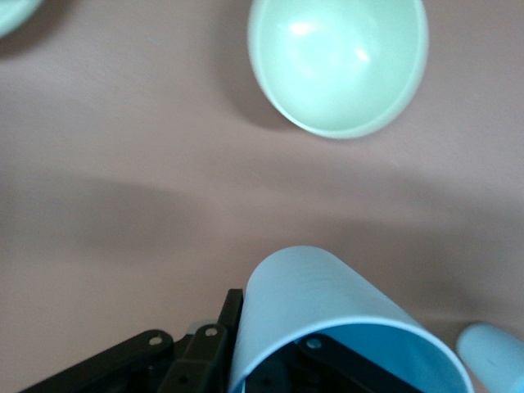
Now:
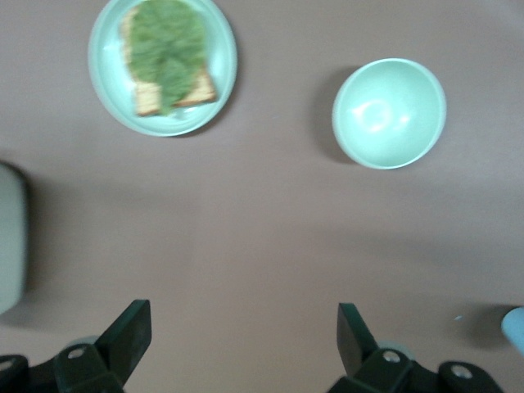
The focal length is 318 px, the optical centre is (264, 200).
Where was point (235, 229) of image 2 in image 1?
[88, 235]
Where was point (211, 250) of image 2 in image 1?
[47, 272]
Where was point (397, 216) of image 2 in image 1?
[343, 211]
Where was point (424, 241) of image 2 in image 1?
[378, 246]
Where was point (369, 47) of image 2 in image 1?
out of view
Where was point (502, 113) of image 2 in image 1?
[484, 66]
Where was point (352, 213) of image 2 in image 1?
[279, 207]
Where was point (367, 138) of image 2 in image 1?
[303, 88]
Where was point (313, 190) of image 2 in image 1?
[218, 170]
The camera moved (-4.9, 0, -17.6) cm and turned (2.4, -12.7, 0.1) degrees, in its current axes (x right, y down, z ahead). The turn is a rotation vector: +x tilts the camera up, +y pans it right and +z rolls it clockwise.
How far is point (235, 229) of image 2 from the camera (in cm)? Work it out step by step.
Match in image 1: (88, 235)
Lens distortion: small
With the camera's turn undone = (88, 235) rotated by (-2.4, 12.7, -0.1) degrees = (171, 245)
Shift in x = 171 - 235 = -64 px
Pixels from centre = 171 - 264 = -93 px
Depth = (focal length × move right - pixels from centre × move ahead) / shift = (318 × (-4.9) - (-93) × (-17.6)) / (-64) = (-1558.2 - 1636.8) / (-64) = -3195 / (-64) = 49.9 cm
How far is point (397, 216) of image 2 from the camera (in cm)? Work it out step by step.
Match in image 1: (343, 211)
Lens distortion: small
With the camera's turn undone = (343, 211) rotated by (-2.4, 12.7, -0.1) degrees = (424, 226)
Shift in x = 424 - 397 = 27 px
Pixels from centre = 424 - 264 = 160 px
Depth = (focal length × move right - pixels from centre × move ahead) / shift = (318 × (-4.9) - 160 × (-17.6)) / 27 = (-1558.2 - (-2816)) / 27 = 1257.8 / 27 = 46.6 cm
